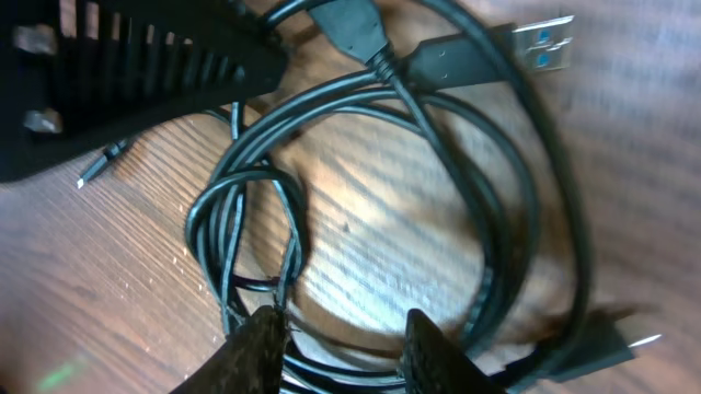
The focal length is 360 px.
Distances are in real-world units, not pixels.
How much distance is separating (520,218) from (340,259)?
0.07 metres

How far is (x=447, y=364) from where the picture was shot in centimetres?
6.3

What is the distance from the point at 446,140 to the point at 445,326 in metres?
0.07

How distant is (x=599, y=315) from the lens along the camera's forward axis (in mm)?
104

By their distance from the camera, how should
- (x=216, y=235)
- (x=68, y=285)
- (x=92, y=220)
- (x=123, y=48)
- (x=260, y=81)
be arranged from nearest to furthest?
(x=123, y=48) < (x=260, y=81) < (x=216, y=235) < (x=92, y=220) < (x=68, y=285)

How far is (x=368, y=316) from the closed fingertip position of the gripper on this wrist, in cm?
4.7

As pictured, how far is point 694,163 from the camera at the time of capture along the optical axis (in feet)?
0.29

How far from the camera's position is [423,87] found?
0.10 m

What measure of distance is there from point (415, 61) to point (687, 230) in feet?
0.27

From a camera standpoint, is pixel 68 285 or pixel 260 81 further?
pixel 68 285

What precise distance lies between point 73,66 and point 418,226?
103 mm

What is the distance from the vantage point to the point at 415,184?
120mm

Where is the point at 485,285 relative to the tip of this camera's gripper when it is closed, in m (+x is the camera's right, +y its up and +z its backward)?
(0.045, 0.006, -0.020)

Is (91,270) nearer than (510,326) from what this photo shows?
No

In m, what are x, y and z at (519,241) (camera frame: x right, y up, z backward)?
(0.053, -0.014, -0.109)

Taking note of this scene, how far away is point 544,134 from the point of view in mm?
98

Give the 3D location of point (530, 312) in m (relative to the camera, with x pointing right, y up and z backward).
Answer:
(0.058, -0.037, -0.112)

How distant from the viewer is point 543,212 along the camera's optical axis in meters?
0.10

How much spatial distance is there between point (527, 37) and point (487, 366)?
0.11m

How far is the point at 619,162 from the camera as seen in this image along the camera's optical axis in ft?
0.31

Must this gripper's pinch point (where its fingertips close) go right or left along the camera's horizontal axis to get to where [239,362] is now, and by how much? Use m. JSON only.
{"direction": "left", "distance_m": 0.019}

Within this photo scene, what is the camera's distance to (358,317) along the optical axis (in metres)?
0.14

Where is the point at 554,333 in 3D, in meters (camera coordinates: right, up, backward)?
(0.065, -0.043, -0.110)

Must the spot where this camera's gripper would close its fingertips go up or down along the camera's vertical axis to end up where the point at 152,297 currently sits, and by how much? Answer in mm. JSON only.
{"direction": "down", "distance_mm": 23}

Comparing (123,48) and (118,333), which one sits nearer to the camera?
(123,48)

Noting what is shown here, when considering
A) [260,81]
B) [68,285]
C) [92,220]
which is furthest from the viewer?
[68,285]

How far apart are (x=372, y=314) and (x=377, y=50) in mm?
95
